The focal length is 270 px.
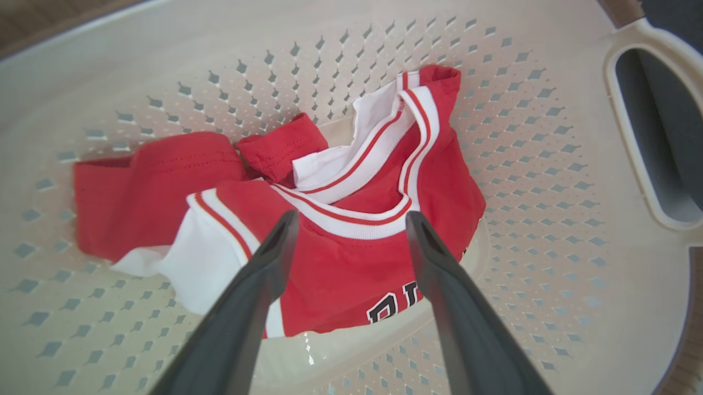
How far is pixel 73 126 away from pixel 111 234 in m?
0.052

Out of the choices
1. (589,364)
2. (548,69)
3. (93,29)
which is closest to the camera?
(93,29)

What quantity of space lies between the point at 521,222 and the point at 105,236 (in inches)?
10.39

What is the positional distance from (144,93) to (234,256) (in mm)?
89

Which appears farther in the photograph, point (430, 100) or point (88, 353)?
point (430, 100)

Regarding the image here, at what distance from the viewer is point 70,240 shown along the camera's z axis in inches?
4.68

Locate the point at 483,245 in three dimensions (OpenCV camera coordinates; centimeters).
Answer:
(11.1, 2.9, 22.9)

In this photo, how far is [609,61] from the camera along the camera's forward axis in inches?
5.03

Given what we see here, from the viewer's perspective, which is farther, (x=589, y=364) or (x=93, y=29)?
(x=589, y=364)

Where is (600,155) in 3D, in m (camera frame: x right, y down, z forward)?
(0.143, -0.034, 0.149)

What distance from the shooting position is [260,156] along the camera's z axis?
0.535ft

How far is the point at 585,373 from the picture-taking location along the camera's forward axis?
128 mm

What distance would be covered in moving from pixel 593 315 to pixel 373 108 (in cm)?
18.7

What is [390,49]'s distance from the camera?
17.0 cm

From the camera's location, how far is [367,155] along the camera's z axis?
0.196m

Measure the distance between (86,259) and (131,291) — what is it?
0.089ft

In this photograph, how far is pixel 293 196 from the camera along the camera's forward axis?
0.169m

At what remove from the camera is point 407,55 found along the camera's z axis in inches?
6.93

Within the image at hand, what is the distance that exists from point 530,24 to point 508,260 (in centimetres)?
15.8

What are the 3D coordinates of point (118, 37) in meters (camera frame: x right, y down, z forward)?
(-0.085, -0.064, 0.088)

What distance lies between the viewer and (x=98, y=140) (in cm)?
11.8

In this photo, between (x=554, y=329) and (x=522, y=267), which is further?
(x=522, y=267)

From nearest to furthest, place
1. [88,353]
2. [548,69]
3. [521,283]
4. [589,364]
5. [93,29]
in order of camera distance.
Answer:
1. [93,29]
2. [88,353]
3. [589,364]
4. [548,69]
5. [521,283]
